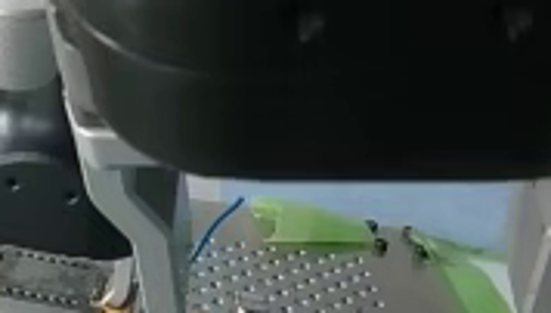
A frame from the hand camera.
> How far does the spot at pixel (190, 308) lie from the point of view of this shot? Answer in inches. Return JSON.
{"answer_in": 20}
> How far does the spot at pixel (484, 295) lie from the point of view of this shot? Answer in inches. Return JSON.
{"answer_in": 24}
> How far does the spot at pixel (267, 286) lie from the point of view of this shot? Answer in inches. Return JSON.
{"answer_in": 22}
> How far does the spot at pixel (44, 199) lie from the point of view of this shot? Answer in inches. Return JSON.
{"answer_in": 11}
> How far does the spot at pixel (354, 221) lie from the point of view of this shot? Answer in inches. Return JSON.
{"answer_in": 27}
